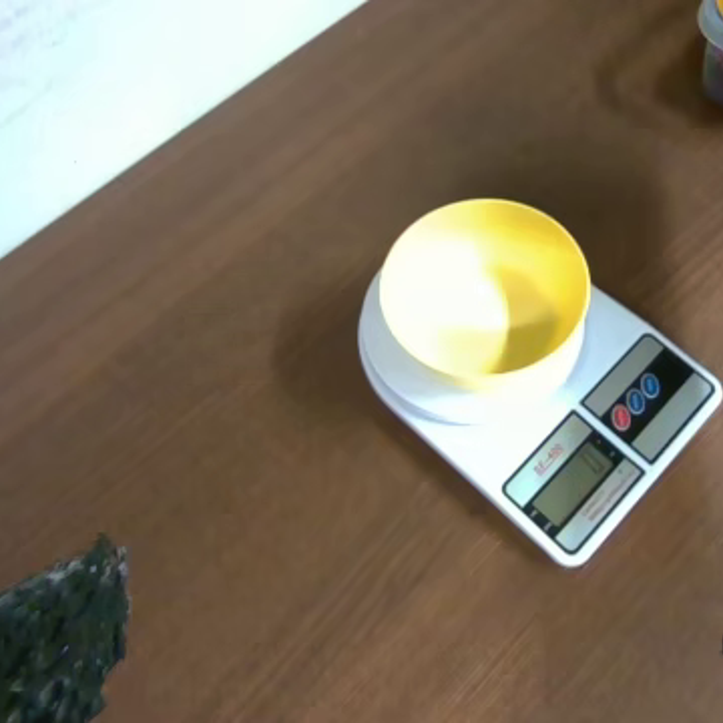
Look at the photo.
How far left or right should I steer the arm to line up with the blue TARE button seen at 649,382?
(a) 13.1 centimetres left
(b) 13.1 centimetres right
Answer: b
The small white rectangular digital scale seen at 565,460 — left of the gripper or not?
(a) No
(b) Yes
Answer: a
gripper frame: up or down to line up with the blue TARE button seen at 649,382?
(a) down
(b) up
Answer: a
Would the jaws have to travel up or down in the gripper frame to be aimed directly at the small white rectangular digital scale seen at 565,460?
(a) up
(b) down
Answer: b
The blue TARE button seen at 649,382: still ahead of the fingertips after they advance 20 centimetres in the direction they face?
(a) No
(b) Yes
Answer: b
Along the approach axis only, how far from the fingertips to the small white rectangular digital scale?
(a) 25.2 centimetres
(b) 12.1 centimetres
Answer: a
